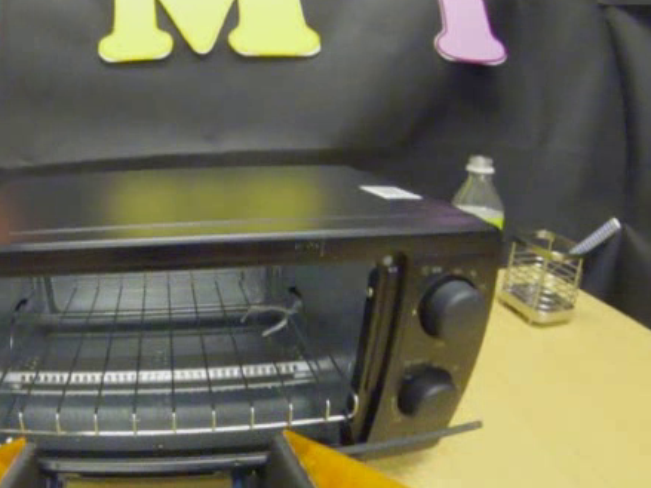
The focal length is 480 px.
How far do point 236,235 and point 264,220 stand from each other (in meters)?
0.030

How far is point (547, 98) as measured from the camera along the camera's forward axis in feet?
2.976

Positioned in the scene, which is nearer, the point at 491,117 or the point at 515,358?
the point at 515,358

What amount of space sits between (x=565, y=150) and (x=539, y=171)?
110 millimetres

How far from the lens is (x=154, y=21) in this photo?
62.9cm

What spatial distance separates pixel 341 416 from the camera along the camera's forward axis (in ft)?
0.923

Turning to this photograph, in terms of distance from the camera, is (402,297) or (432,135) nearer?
(402,297)

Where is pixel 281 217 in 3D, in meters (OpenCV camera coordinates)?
(-0.023, -0.016, 0.248)

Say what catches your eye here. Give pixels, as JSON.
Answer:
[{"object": "toaster oven", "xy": [190, 321]}, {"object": "tabletop", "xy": [628, 462]}]

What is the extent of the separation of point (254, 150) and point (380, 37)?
32.5 centimetres

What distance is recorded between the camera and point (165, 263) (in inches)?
7.95

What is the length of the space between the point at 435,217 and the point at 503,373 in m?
0.260

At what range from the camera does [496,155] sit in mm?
889

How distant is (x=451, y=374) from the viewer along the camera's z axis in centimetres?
27.3

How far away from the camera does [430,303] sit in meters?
0.245

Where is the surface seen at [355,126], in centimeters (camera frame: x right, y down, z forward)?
(5.8, -21.9, 77.6)

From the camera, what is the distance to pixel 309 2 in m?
0.706

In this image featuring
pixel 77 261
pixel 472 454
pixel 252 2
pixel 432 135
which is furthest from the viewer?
pixel 432 135
